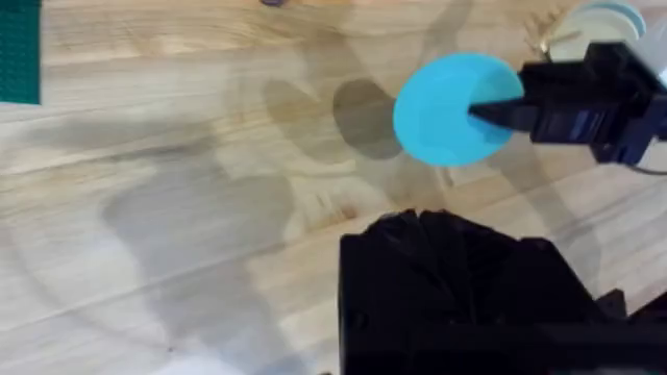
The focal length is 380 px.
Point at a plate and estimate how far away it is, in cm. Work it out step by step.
Location: (448, 109)
Edge pixels: (458, 54), (458, 166)
Size in pixels = 166 - 54 = 112 px
Real size ≈ 10.8 cm
Depth = focal length × real size / size in pixels = 380 × 10.8 / 112 = 36.6 cm
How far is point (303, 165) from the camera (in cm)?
46.0
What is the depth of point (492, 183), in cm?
58.9
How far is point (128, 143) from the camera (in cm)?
38.3
